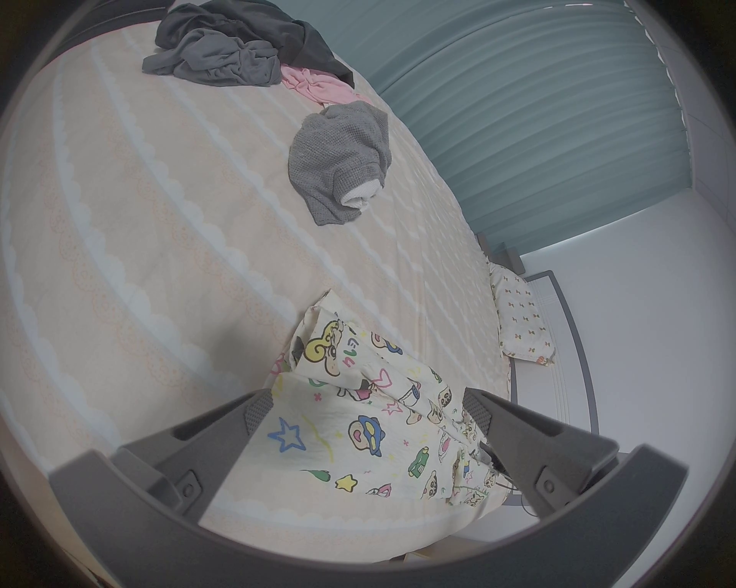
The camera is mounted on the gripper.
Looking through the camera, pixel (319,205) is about 22.0cm away.
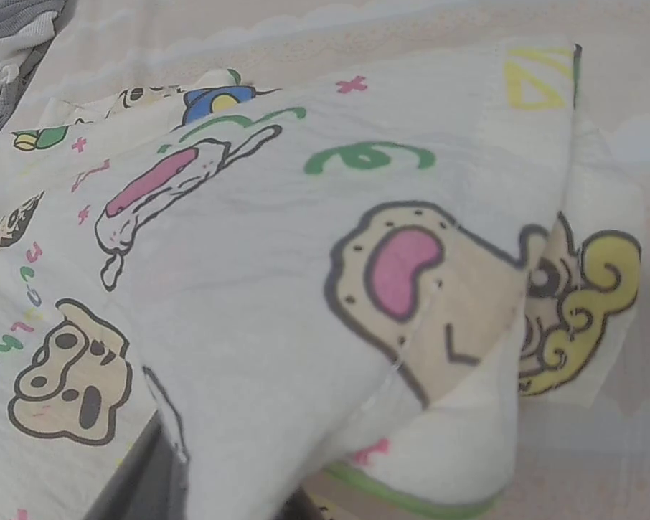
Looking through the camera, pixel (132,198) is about 11.0cm away.
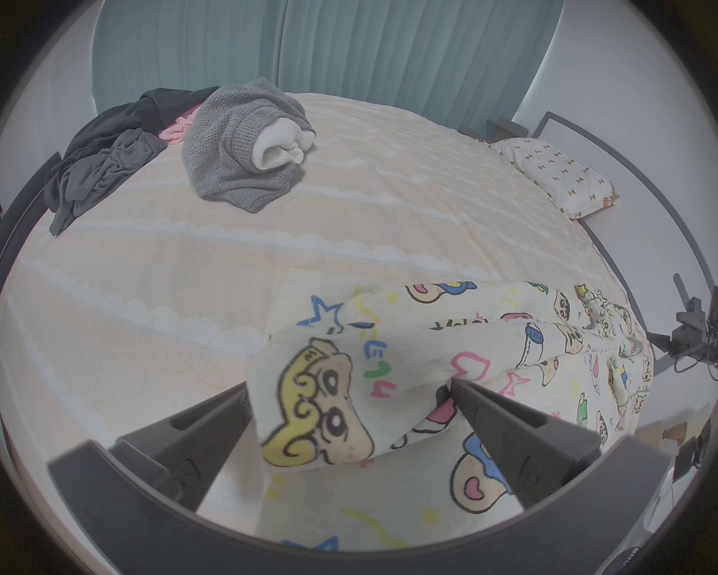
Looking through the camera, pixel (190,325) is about 8.7cm away.
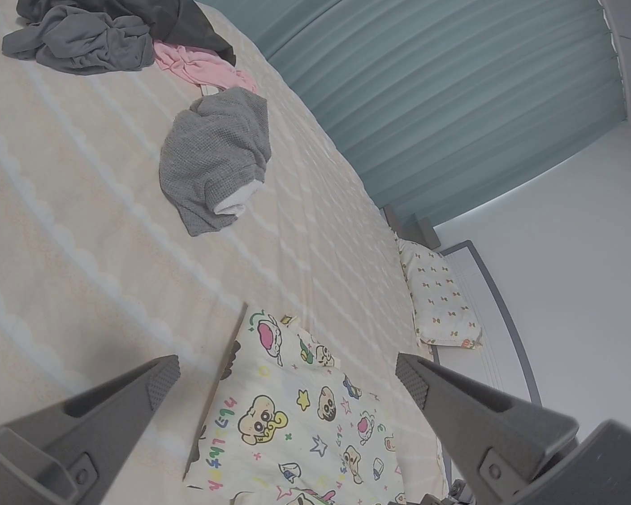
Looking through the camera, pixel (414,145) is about 141.8cm away.
